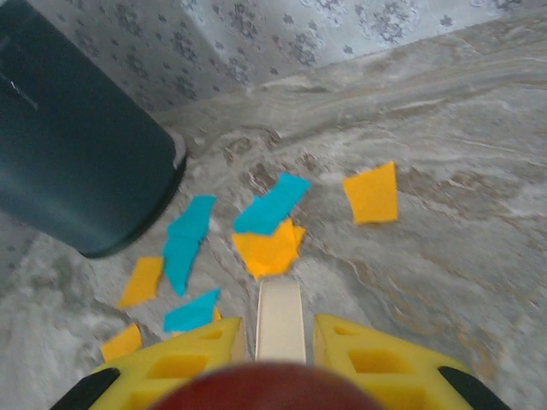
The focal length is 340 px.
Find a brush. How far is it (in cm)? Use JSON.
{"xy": [281, 320], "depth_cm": 9.1}
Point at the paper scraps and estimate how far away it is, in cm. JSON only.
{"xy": [267, 231], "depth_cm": 35.2}
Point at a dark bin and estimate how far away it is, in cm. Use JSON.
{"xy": [78, 145], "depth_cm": 37.8}
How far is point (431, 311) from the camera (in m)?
0.237
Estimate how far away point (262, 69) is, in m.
0.502
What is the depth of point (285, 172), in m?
0.388
